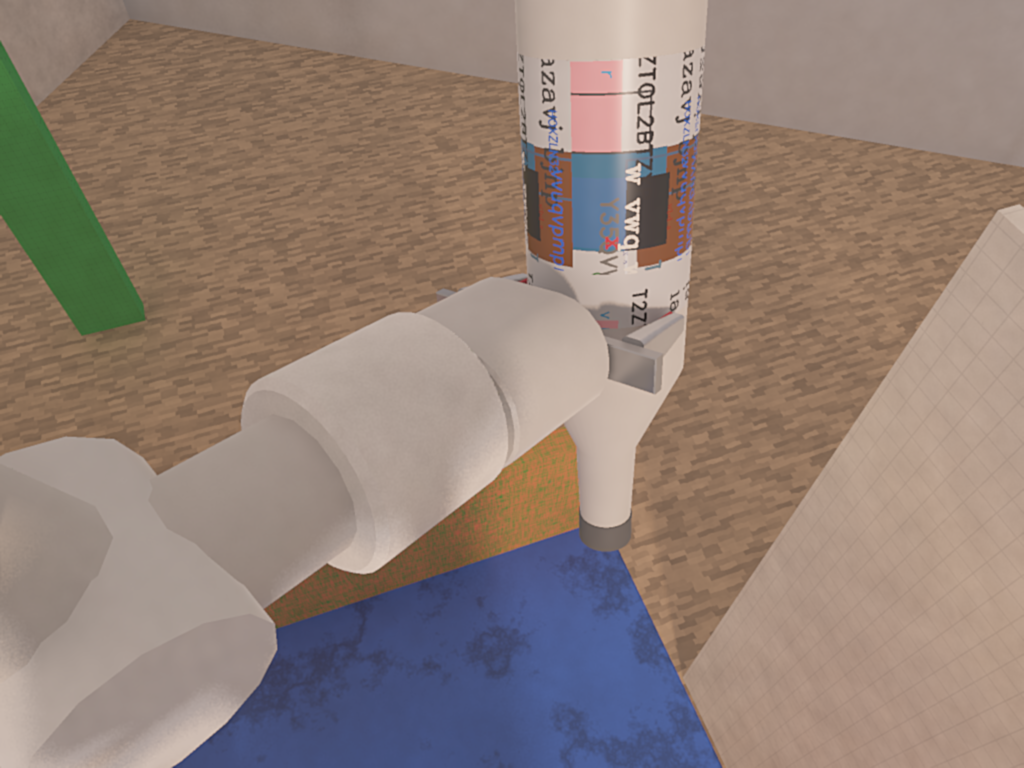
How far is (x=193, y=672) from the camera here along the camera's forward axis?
193mm

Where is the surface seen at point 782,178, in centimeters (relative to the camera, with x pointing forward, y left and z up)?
(246.8, -86.2, 65.5)

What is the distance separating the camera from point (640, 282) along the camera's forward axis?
1.084ft

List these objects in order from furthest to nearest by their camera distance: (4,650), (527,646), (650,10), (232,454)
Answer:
(527,646)
(650,10)
(232,454)
(4,650)

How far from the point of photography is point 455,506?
0.885 feet

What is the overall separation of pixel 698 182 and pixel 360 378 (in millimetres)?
2383

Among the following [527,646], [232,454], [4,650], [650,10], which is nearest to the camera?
[4,650]

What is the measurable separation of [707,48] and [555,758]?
2.403m

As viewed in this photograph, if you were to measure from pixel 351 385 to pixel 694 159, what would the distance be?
0.584 ft

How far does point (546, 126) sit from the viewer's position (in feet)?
1.011

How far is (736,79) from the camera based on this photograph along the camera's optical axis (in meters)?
2.539

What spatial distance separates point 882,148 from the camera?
2568 millimetres

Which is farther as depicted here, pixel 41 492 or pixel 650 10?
pixel 650 10

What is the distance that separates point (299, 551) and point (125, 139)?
273.2 centimetres

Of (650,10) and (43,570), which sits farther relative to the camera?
(650,10)

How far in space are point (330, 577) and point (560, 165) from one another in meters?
0.418

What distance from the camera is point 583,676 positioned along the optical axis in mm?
632

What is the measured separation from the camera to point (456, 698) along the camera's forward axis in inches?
24.41

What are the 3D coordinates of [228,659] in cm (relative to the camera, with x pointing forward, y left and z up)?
(20.2, 7.4, -7.2)

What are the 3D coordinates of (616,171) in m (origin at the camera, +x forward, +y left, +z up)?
(0.305, -0.041, 0.084)

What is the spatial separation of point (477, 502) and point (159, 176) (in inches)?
88.30

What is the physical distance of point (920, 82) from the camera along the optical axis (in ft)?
7.859
